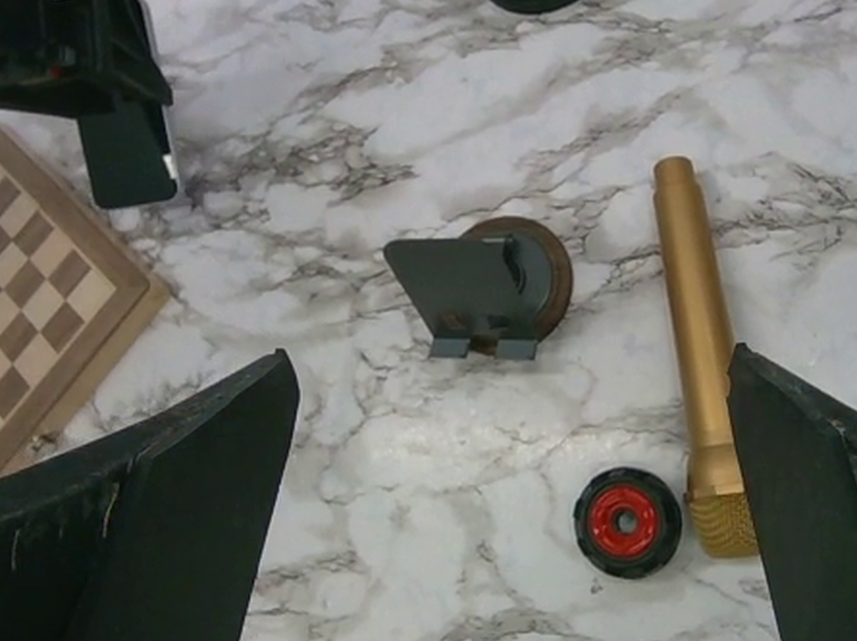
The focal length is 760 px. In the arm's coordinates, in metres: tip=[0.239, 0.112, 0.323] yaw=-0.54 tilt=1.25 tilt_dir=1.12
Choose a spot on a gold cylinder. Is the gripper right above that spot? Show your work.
Gold cylinder: pixel (717, 501)
Where the gripper would land: (680, 494)
Error right in the image ≈ 0.021 m
Error up in the image ≈ -0.006 m
Image right, in the arm's axes = (cos(yaw), sin(yaw)) = (cos(-0.54), sin(-0.54)) = (0.858, -0.514)
Image up, in the arm's axes = (-sin(yaw), cos(yaw)) = (0.514, 0.858)
Move = error right × image right + error up × image up = 0.021 × (0.858, -0.514) + (-0.006) × (0.514, 0.858) = (0.015, -0.016) m
Goal = tip + move = (0.239, 0.112) + (0.015, -0.016) = (0.254, 0.096) m
Length of the move = √(0.015² + (-0.016)²) = 0.022 m
Lined up (within 0.02 m)? 0.022 ≥ 0.02, so no
